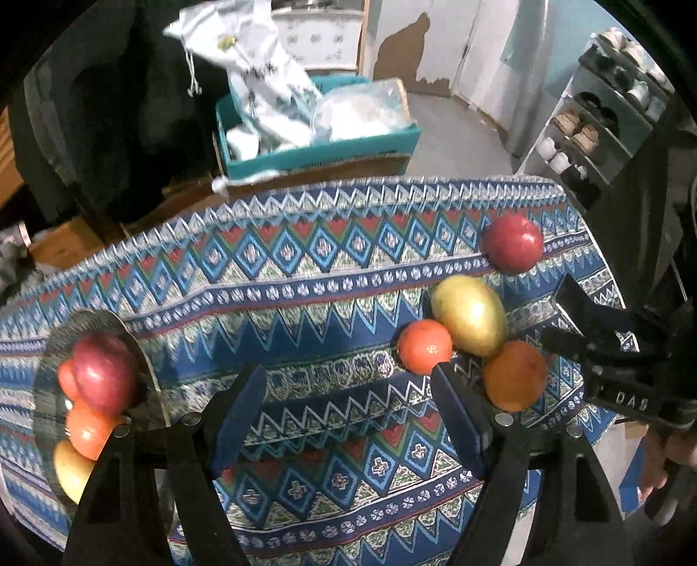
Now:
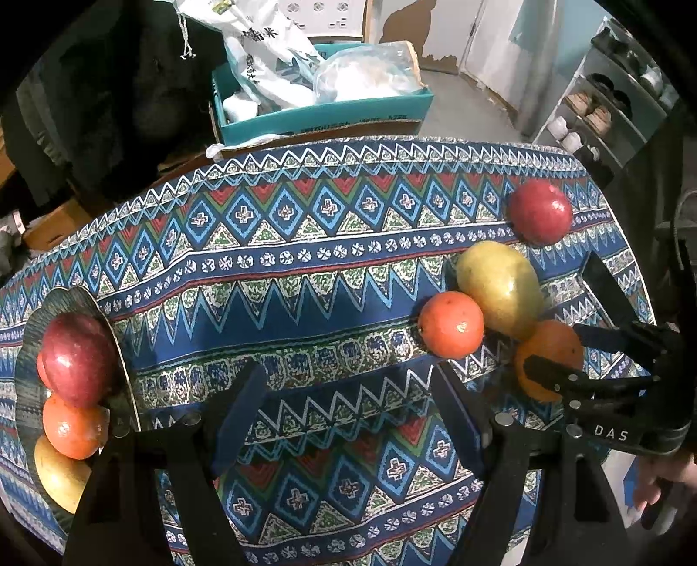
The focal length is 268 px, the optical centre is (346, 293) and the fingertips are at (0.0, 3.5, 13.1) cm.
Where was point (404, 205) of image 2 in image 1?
[388, 244]
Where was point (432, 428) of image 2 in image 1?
[410, 433]
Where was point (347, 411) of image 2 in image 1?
[338, 417]
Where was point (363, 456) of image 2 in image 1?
[352, 455]
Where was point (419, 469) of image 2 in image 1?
[399, 467]
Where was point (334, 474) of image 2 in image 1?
[328, 469]
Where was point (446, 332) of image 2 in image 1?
[420, 353]
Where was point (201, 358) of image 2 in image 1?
[218, 374]
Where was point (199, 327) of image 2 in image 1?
[217, 349]
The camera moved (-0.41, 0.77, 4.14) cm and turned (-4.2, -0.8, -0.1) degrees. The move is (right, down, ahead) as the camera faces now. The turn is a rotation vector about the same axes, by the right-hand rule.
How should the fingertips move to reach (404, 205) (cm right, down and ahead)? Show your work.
Same point in image 1: (388, 244)
Lens distortion: too large to triangulate
Depth: about 23.1 cm
Right of the camera: about 5.3 cm
Down from the camera: about -8.0 cm
From the fingertips = (right, down, depth) - fingertips = (5.3, -8.0, 23.1) - (0.0, 3.5, 13.1) = (5.3, -11.5, 10.0) cm
Between the fingers? no
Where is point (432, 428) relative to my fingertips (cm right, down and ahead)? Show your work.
Same point in image 1: (410, 433)
Lens distortion: too large to triangulate
Depth: about 16.6 cm
Right of the camera: about 6.1 cm
Down from the camera: about 9.6 cm
From the fingertips = (right, down, depth) - fingertips = (6.1, 9.6, 16.6) - (0.0, 3.5, 13.1) = (6.1, 6.1, 3.5) cm
Between the fingers? no
